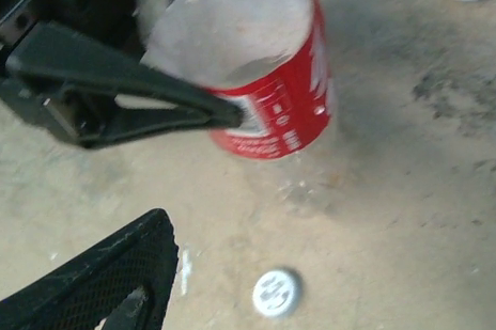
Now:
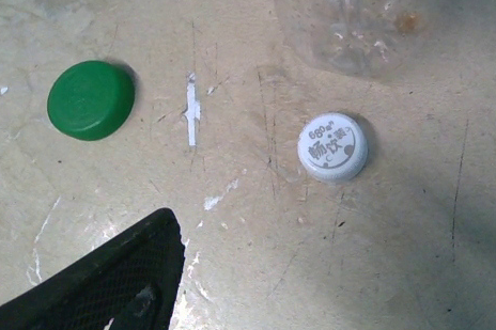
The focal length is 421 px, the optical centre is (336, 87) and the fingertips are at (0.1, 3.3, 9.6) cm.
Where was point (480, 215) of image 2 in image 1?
out of view
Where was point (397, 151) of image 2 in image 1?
[318, 295]
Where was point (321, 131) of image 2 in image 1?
[268, 283]
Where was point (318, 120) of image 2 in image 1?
[267, 275]
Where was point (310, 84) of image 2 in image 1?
[264, 248]
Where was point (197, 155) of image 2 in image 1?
[186, 301]
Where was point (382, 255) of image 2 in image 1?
out of view
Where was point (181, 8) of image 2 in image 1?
[182, 193]
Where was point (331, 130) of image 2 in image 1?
[274, 282]
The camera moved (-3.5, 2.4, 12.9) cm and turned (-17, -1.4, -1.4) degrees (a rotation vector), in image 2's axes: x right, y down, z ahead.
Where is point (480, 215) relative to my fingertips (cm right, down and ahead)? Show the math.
In image 1: out of view, so can't triangulate
Estimated depth ≈ 17.3 cm
Right of the camera = (x - centre x) · depth / focal length = (480 - 336) · 17.3 / 421 = 5.9 cm
Down from the camera = (y - centre y) · depth / focal length = (215 - 87) · 17.3 / 421 = 5.3 cm
Offset = (right, down, depth) - fingertips = (5.9, 5.3, 17.3) - (0.1, 3.3, 9.6) = (5.8, 2.0, 7.7) cm
If I closed now, would that point be between the fingertips? no
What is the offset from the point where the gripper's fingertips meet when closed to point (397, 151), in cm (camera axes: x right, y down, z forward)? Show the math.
In image 1: (318, 295)
Lens distortion: small
With the camera's turn undone = (318, 295) rotated by (17, 1.4, 1.4) degrees = (326, 155)
Shift in x = 326 - 397 = -71 px
Pixels from centre = 326 - 336 = -10 px
Depth = (focal length · move right - pixels from centre · move ahead) / shift = (421 · (-3.5) - (-10) · 12.9) / (-71) = (-1473.5 - (-129)) / (-71) = -1344.5 / (-71) = 18.9 cm
Right of the camera = (x - centre x) · depth / focal length = (397 - 336) · 18.9 / 421 = 2.7 cm
Down from the camera = (y - centre y) · depth / focal length = (151 - 87) · 18.9 / 421 = 2.9 cm
Offset = (right, down, depth) - fingertips = (2.7, 2.9, 18.9) - (0.1, 3.3, 9.6) = (2.6, -0.4, 9.3) cm
If I closed now, would that point be between the fingertips? no
